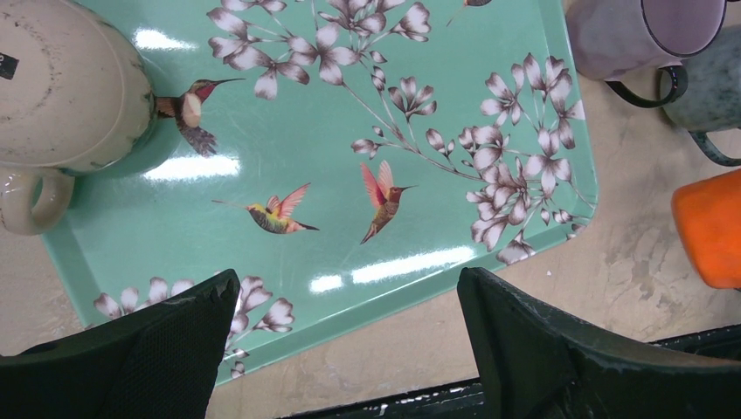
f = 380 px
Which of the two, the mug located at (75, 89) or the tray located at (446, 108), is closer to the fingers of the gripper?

The mug.

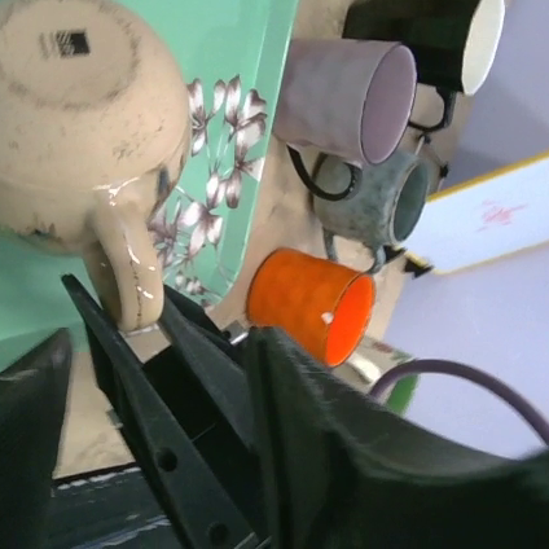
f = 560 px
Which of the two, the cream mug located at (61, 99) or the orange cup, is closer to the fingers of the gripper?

The cream mug.

